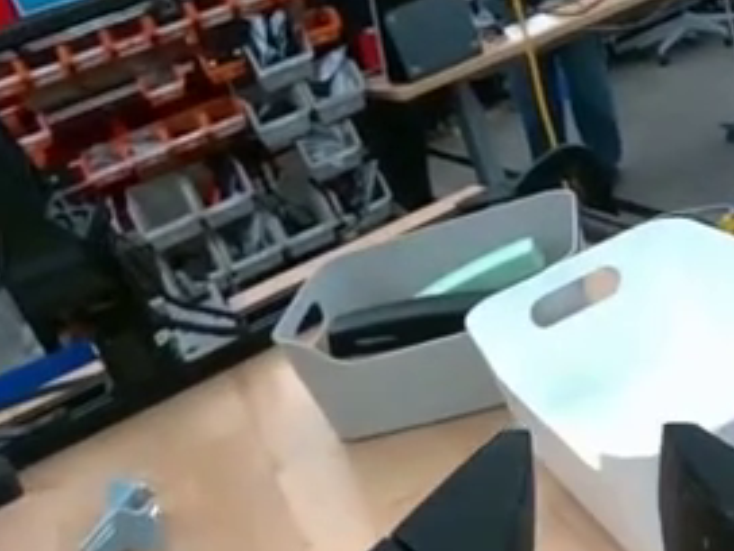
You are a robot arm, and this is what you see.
Query: In three-dimensional space, how far apart are pixel (165, 511) and pixel (622, 482) in inches?
Result: 13.7
Query: What's the depth of pixel (460, 314) in this frame in inches?
Result: 21.5
Query: Which would the camera see as farther away: pixel (538, 376) or pixel (622, 482)?
Result: pixel (538, 376)
Query: Under 20 inches from the camera, pixel (230, 363)?
Result: no
